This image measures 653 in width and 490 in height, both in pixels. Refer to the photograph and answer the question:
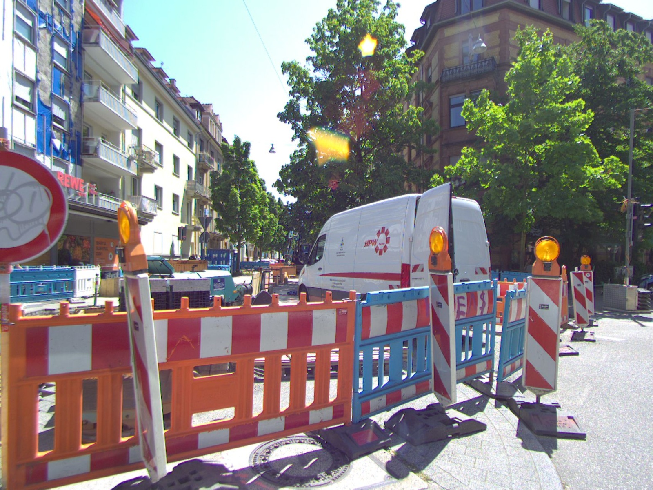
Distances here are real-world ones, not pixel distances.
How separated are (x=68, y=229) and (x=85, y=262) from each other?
362mm

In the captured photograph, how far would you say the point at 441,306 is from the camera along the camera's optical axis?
3749 mm

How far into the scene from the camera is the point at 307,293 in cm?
1083

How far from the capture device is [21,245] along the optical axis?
6.72 ft

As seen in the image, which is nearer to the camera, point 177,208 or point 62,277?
point 62,277

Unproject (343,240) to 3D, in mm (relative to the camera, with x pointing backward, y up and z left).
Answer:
(-9299, 108, -372)

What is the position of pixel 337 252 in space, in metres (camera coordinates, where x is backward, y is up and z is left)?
(-9.41, -0.18, -0.25)

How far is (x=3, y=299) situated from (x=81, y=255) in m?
12.0

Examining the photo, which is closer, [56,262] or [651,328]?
[56,262]

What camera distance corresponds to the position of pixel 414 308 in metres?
3.77

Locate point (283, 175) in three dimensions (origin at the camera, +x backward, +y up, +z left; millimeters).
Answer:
(-24639, 4096, 2653)

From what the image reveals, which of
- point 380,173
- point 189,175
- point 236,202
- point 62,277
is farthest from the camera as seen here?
point 189,175

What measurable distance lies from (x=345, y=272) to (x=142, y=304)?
5.03 m

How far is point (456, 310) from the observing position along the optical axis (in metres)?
3.56

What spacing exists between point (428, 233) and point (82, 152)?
64.9 feet

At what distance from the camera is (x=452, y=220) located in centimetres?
750

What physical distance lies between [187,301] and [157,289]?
2.93 meters

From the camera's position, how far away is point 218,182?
118 ft

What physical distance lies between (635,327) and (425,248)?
6079 millimetres

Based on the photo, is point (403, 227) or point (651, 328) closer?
point (403, 227)

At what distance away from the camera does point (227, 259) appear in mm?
35121

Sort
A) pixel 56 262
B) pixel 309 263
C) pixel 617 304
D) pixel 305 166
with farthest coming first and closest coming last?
pixel 305 166, pixel 617 304, pixel 309 263, pixel 56 262

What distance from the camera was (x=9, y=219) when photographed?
80.2 inches
